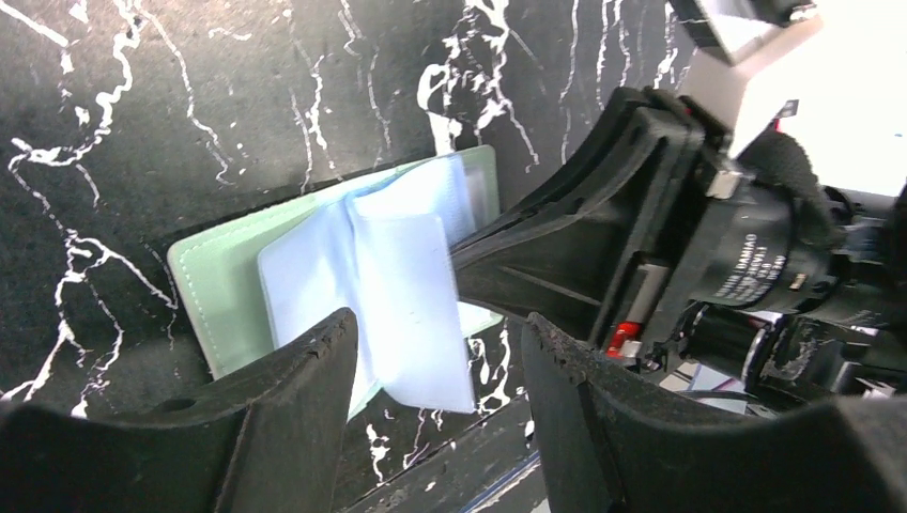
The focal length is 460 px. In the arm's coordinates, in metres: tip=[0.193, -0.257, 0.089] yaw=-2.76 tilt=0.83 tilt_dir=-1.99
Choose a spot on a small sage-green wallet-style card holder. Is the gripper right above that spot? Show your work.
Small sage-green wallet-style card holder: pixel (212, 261)
Going straight down, the gripper lands at: (346, 263)
Gap right in the image ≈ -0.050 m
Gap up in the image ≈ 0.009 m
Image right, in the arm's axes = (cos(yaw), sin(yaw)) = (cos(-2.76), sin(-2.76)) = (-0.928, -0.372)
Image up, in the arm's axes = (-sin(yaw), cos(yaw)) = (0.372, -0.928)
Move = gap right * image right + gap up * image up = -0.050 * (-0.928, -0.372) + 0.009 * (0.372, -0.928) = (0.050, 0.010) m
Target = tip + move = (0.193, -0.257) + (0.050, 0.010) = (0.243, -0.247) m
Length of the move = sqrt(0.050^2 + 0.010^2) = 0.051 m
Lined up (within 0.02 m)? 0.051 >= 0.02, so no
